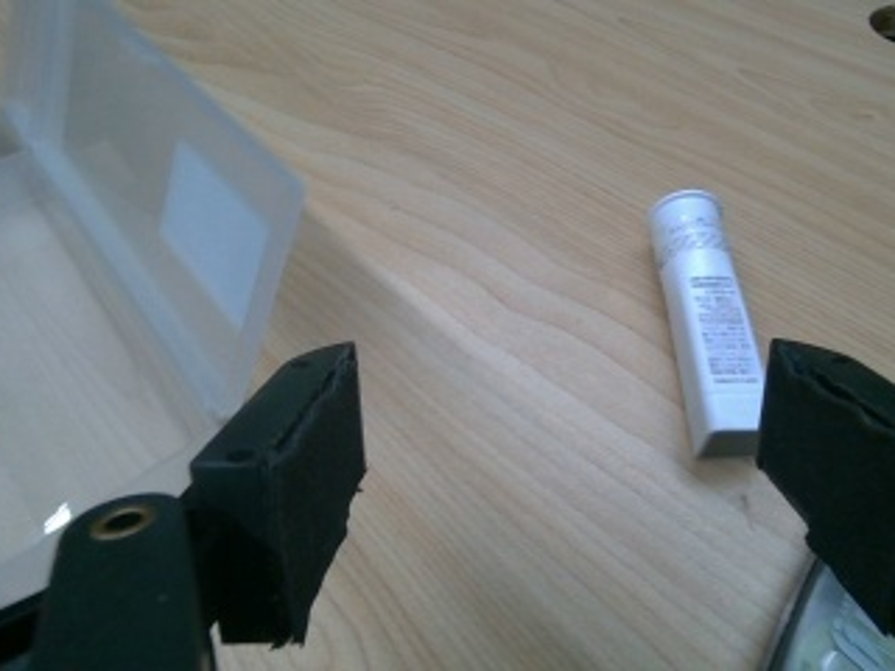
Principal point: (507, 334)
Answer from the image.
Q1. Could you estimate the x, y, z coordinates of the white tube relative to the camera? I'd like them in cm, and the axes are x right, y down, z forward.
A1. [5.9, 1.0, 16.9]

